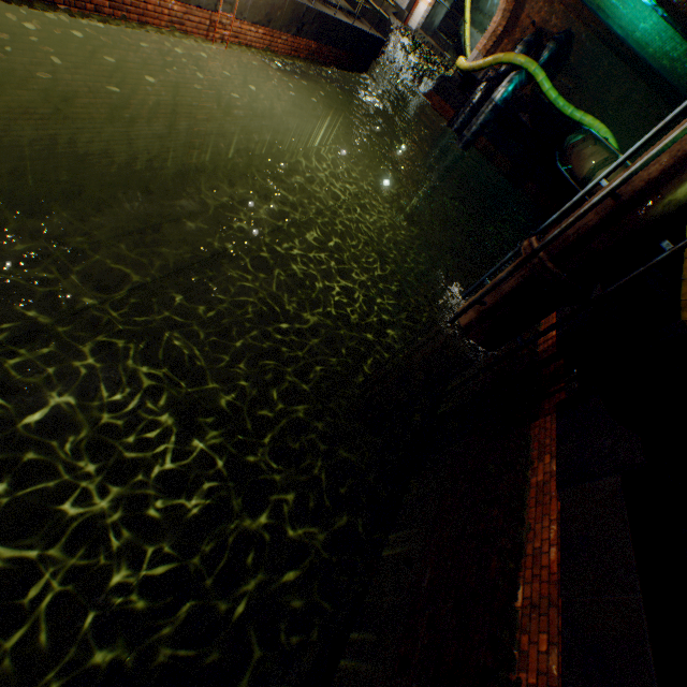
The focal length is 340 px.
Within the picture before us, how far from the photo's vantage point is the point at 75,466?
222 inches

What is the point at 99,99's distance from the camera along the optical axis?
6605 millimetres

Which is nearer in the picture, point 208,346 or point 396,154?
point 208,346

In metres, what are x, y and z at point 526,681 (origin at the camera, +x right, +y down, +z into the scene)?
(1.59, 2.93, 2.98)

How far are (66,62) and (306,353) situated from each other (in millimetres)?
7241

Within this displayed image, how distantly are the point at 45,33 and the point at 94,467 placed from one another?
6.89 metres

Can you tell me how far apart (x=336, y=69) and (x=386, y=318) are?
865cm

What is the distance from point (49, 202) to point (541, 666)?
34.2 feet

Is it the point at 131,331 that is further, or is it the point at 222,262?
the point at 222,262

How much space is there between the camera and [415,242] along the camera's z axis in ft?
57.2

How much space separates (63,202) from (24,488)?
18.5 feet

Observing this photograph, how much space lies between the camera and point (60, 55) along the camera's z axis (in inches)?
222

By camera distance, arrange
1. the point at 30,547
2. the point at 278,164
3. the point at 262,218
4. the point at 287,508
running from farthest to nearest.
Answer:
the point at 278,164, the point at 262,218, the point at 287,508, the point at 30,547

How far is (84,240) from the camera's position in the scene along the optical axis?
7320 millimetres

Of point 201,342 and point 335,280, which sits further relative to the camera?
point 335,280

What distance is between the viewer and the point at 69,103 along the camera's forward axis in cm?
626

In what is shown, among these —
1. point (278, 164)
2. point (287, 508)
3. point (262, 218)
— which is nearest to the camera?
point (287, 508)

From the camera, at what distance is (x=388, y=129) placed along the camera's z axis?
18875 millimetres

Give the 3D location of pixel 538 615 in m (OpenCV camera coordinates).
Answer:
(1.87, 2.61, 3.30)

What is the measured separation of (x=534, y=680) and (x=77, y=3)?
33.8 ft

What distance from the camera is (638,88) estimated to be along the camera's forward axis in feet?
50.3

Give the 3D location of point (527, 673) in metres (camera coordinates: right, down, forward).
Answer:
(1.62, 2.90, 3.01)

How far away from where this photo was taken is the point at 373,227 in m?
15.9
